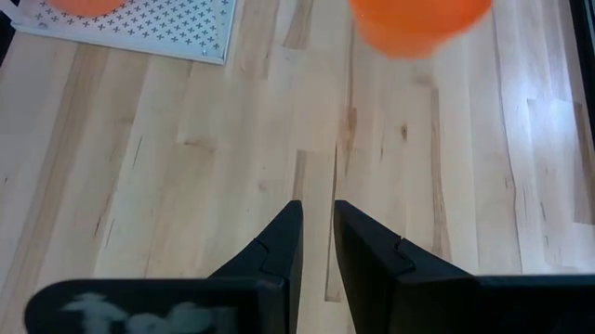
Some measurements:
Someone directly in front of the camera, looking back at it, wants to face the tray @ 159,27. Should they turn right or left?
right
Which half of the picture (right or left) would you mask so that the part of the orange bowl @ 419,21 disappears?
right
